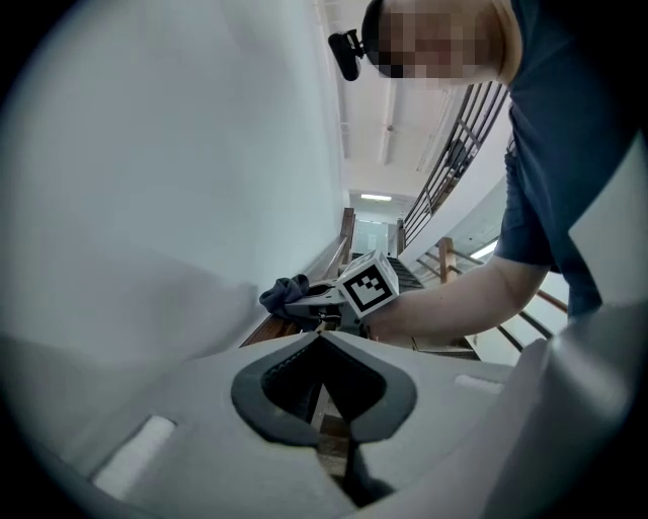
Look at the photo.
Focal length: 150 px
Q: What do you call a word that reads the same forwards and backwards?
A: A palindrome
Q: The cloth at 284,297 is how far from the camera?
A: 258mm
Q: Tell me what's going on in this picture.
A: A person in a dark blue short-sleeved top is leaning over in a stairwell beside a white wall, reaching toward a device with a cube on it and a dark cloth next to it.
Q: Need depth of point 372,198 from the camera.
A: 5291mm
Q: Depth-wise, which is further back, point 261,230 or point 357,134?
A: point 357,134
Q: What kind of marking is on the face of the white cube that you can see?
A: A black-and-white square fiducial marker
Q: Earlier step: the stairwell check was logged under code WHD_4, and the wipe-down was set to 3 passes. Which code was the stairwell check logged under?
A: WHD_4
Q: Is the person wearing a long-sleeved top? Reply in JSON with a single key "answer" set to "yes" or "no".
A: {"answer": "no"}
